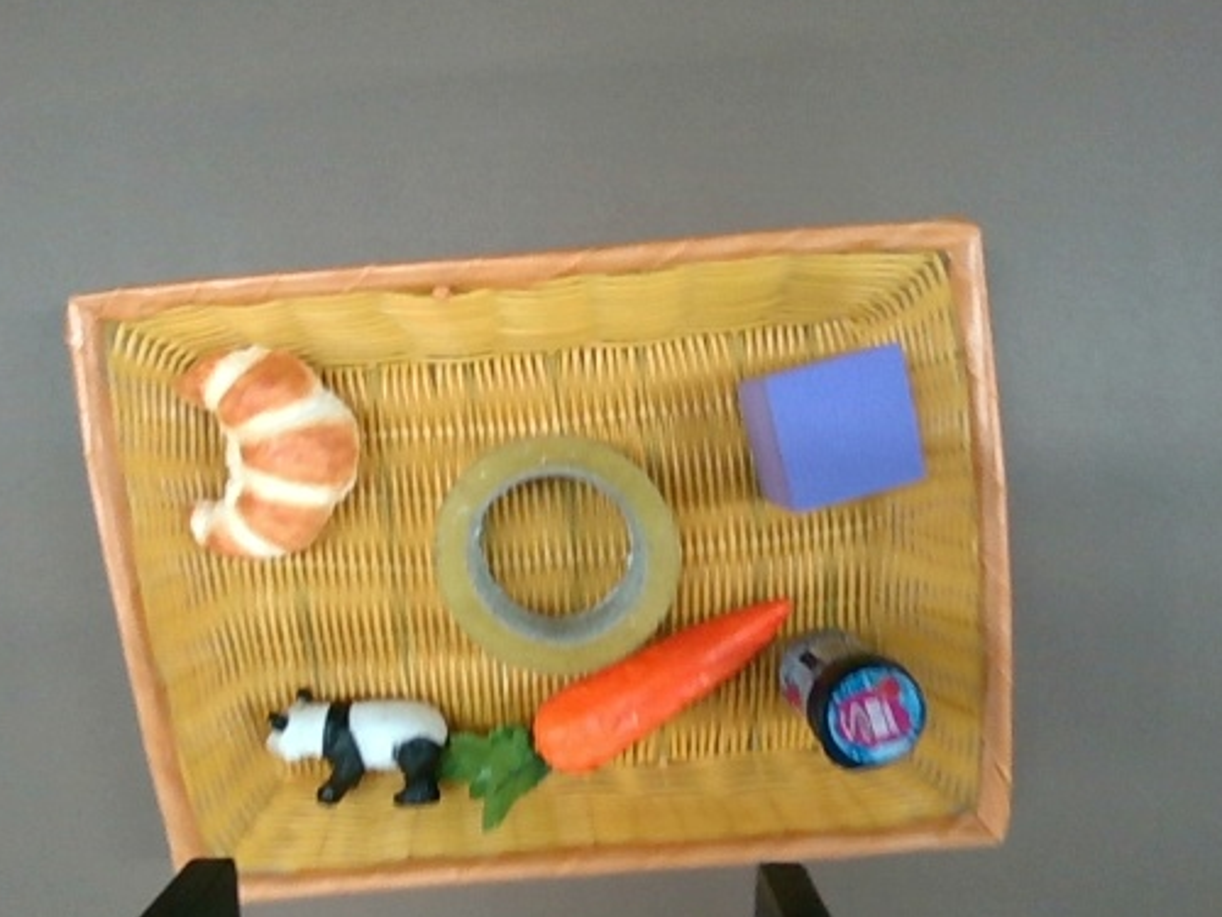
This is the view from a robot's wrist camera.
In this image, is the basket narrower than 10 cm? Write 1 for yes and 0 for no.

0

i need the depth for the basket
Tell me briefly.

The basket sits about 46.4 cm away.

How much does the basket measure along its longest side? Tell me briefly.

About 39.7 cm, I think.

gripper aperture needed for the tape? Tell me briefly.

That'd be about 11.2 cm.

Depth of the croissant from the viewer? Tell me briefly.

The depth is 42.2 cm.

